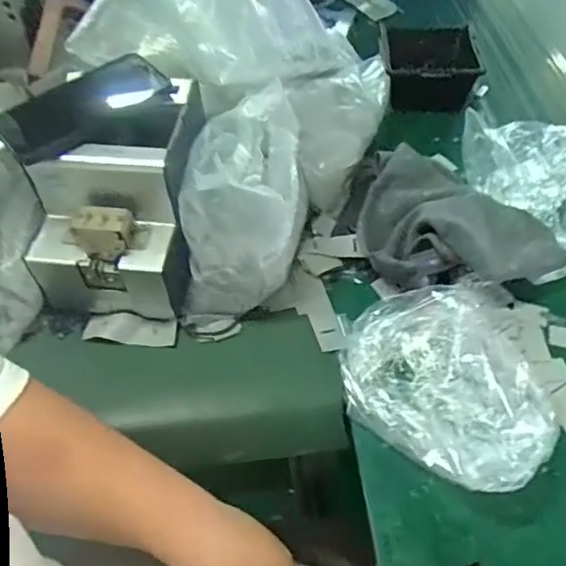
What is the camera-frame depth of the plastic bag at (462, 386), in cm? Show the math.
Edge pixels: (346, 404), (552, 405)
Real size across the view ≈ 17.2 cm
Size in the image = √((552 - 346)² + (405 - 404)²) = 206 px
Focal length ≈ 590 px
Depth = focal length × real size / size in the image = 590 × 17.2 / 206 = 49.3 cm
